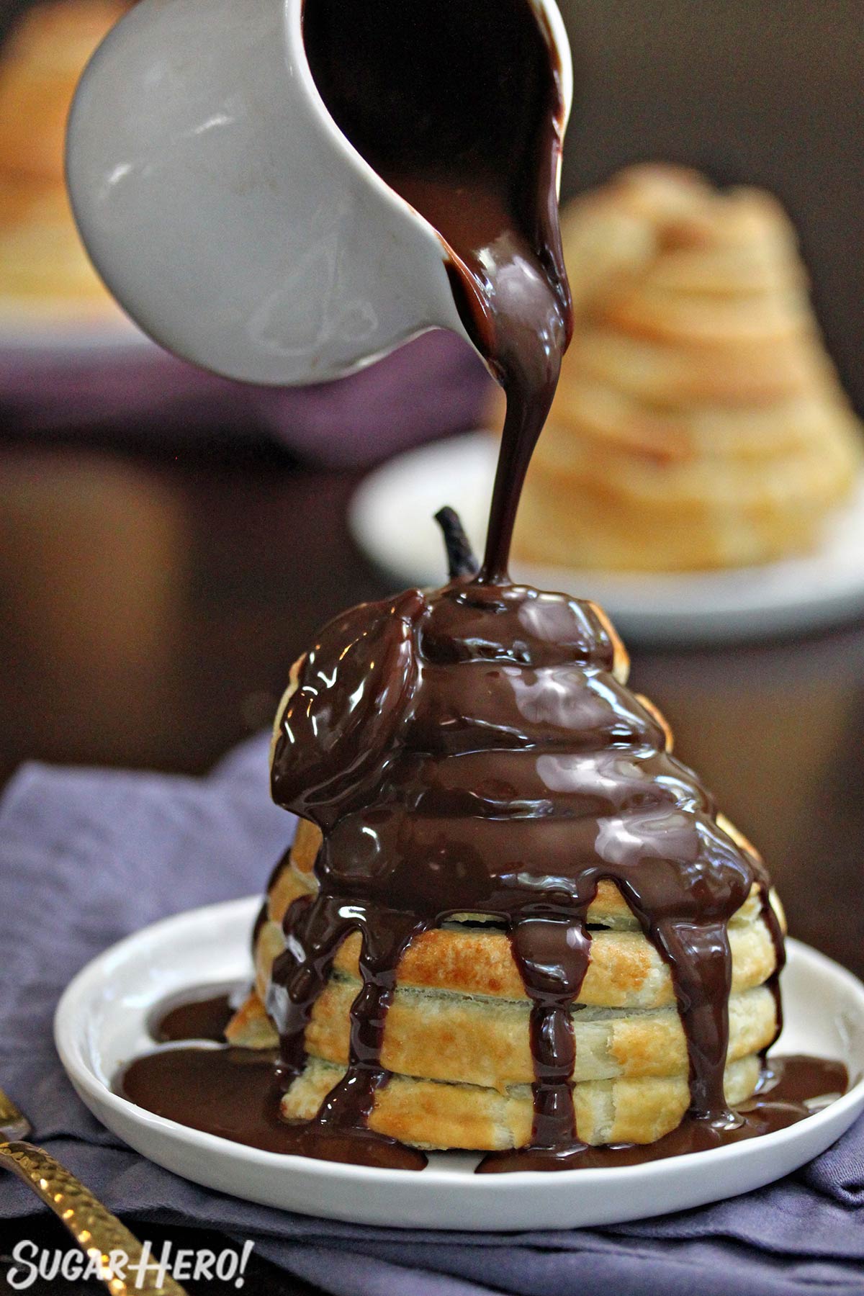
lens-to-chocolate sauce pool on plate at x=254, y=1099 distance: 16.3 inches
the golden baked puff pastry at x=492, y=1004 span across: 3.3 inches
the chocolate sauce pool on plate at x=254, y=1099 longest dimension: 4.6 inches
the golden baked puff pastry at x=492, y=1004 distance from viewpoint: 15.8 inches
